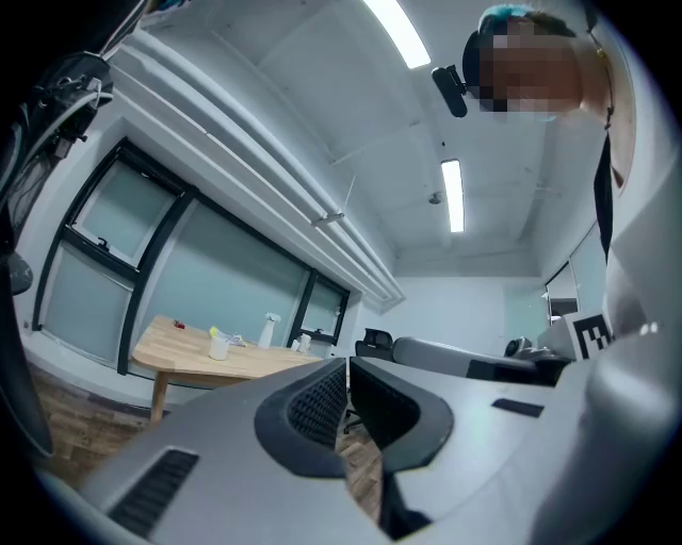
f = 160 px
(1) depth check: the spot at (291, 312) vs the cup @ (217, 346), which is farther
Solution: the spot at (291, 312)
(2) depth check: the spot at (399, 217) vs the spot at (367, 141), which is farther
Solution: the spot at (399, 217)
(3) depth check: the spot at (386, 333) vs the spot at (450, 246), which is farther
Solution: the spot at (450, 246)
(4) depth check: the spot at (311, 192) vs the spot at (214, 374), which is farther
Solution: the spot at (311, 192)
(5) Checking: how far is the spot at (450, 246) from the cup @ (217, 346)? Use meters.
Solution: about 3.96 m
